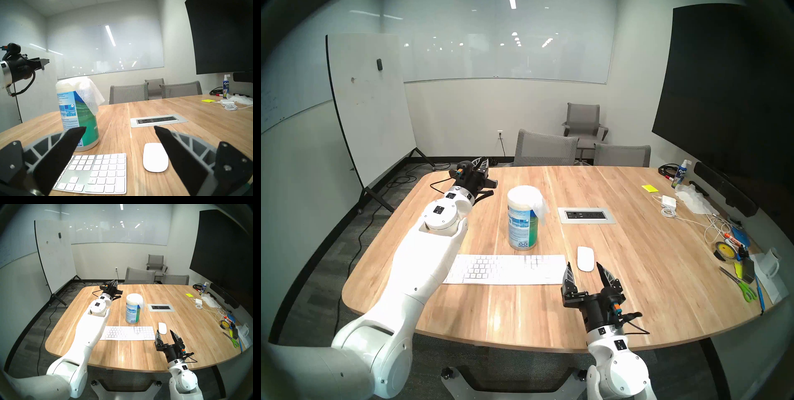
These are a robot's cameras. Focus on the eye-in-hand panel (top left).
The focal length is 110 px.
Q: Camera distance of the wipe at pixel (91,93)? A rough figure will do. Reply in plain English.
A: The distance from the camera to the wipe at pixel (91,93) is 12 inches.
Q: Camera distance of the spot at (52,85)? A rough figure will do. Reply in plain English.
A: The distance from the camera to the spot at (52,85) is 93 inches.
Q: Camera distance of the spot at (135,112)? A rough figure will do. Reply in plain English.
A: The distance from the camera to the spot at (135,112) is 28 inches.
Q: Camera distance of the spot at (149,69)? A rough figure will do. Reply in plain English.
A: The distance from the camera to the spot at (149,69) is 107 inches.
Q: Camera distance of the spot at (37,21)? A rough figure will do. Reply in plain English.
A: The distance from the camera to the spot at (37,21) is 85 inches.
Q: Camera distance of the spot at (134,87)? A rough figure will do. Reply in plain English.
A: The distance from the camera to the spot at (134,87) is 47 inches.
